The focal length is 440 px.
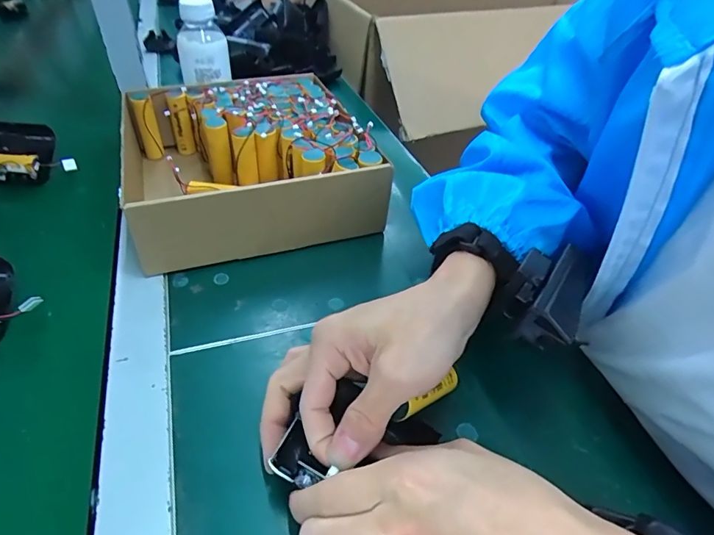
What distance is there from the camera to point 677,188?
0.717 feet

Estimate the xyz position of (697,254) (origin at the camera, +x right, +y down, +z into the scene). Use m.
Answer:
(0.159, -0.006, 0.224)

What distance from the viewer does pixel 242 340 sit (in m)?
0.326

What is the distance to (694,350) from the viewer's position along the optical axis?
0.765 feet

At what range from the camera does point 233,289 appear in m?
0.365

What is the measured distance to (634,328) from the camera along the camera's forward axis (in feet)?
0.880

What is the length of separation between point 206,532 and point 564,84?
1.167ft

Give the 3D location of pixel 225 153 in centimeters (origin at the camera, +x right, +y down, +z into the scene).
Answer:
(-13.9, -11.9, 44.6)

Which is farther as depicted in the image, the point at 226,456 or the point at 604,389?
the point at 604,389

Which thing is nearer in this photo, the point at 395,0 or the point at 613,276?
the point at 613,276

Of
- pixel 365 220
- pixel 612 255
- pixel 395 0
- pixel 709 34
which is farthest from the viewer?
pixel 395 0

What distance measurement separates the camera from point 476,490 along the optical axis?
19.5 centimetres

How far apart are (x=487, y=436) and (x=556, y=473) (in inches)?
1.67

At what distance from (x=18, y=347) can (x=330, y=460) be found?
0.845ft

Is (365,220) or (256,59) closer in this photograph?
(365,220)

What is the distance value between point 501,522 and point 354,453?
0.073m

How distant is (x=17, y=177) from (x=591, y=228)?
0.559m

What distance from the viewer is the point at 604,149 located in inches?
11.43

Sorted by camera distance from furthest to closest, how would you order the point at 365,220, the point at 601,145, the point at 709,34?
the point at 365,220
the point at 601,145
the point at 709,34

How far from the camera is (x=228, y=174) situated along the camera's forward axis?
469mm

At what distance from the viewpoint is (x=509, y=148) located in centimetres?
32.9

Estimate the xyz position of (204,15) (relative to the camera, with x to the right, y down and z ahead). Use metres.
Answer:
(-0.184, -0.302, 0.506)

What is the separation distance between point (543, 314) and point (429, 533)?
12.8cm
